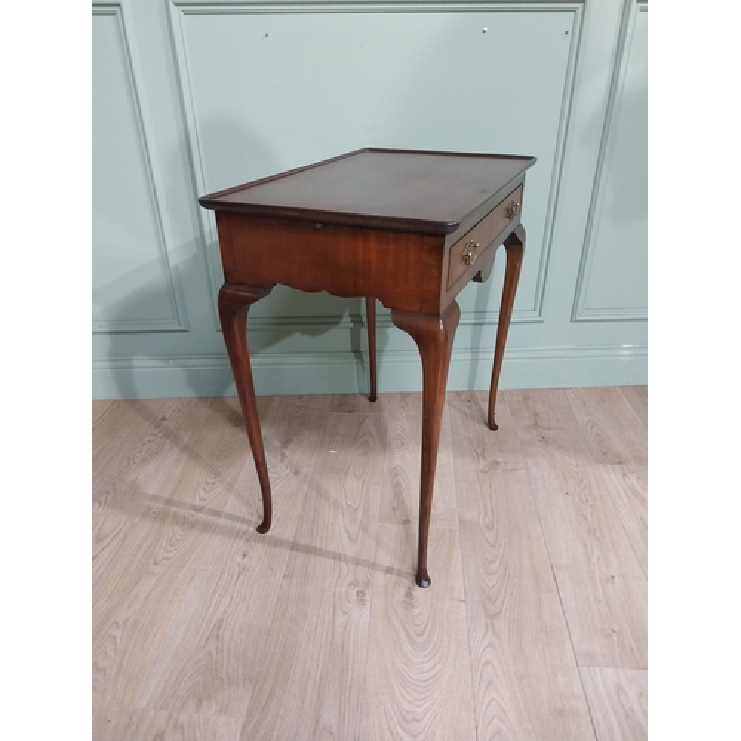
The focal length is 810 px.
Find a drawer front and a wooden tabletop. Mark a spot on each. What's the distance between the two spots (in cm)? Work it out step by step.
Drawer front: at (483, 236), depth ≈ 161.2 cm
Wooden tabletop: at (383, 190), depth ≈ 158.9 cm
Difference in the image plane ≈ 21.9 cm
Depth difference = 161.2 - 158.9 = 2.3 cm
Straight-line distance = √(difference in the image plane² + depth difference²) = √(21.9² + 2.3²) = 22.0 cm
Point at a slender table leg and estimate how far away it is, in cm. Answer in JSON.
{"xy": [433, 402], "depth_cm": 151.6}
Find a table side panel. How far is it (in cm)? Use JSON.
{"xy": [335, 260], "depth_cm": 148.5}
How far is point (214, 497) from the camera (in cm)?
200.4
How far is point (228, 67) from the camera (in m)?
2.048
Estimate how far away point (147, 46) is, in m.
2.028
